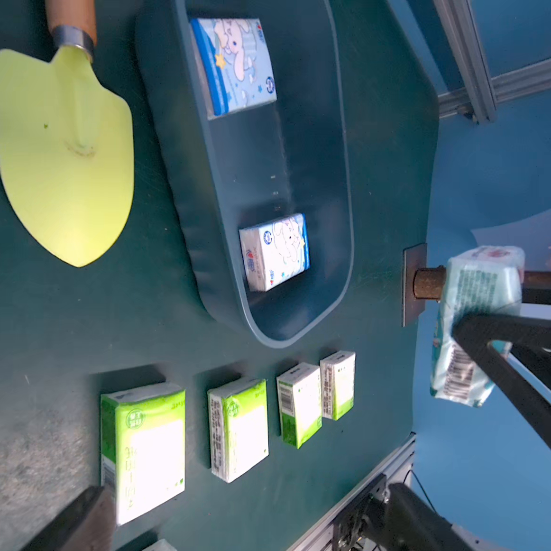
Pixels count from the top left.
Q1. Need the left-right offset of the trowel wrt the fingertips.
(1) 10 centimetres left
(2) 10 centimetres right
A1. 1

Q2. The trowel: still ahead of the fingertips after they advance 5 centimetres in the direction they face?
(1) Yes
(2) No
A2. 1

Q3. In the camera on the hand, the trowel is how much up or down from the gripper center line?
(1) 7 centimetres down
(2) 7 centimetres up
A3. 2

